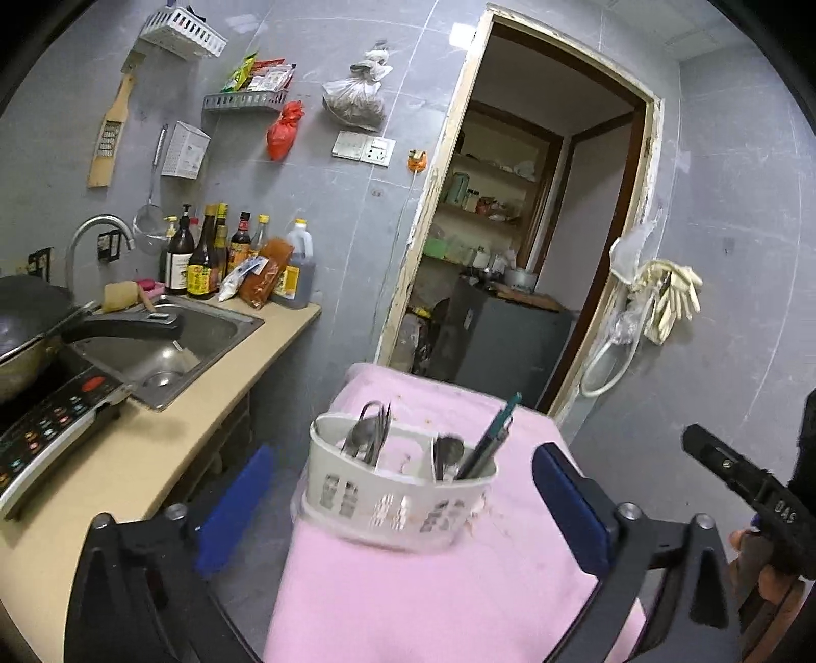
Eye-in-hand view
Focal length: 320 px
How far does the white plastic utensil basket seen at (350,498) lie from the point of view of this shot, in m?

0.275m

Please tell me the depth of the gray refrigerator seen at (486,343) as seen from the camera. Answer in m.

1.360m

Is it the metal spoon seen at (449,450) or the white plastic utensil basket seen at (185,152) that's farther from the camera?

The white plastic utensil basket

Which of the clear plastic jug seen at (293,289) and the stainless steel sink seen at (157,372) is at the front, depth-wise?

The stainless steel sink

